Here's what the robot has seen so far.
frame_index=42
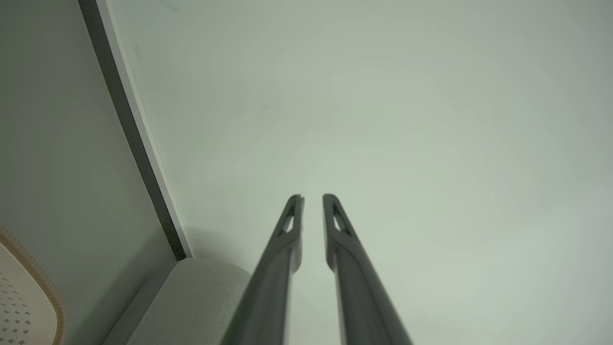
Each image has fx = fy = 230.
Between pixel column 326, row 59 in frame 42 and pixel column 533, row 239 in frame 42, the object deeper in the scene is pixel column 533, row 239 in frame 42.
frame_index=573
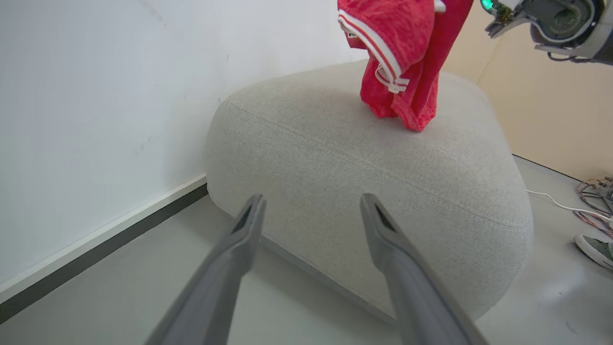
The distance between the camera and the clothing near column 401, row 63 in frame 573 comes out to 10.0 inches.
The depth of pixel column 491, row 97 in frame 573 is 46.9 inches.
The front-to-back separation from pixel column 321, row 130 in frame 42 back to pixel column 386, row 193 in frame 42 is 3.4 inches.
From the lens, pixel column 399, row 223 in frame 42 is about 27.4 inches away.
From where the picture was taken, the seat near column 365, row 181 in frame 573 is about 12.5 inches away.
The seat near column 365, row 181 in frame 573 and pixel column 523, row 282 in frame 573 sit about 25.2 inches from each other.
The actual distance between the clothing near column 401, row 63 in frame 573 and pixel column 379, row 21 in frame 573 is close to 1.9 inches.
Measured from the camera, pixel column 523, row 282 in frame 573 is 23.6 inches away.
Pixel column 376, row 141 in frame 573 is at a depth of 13.2 inches.
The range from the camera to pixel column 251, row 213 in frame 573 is 3.6 inches.
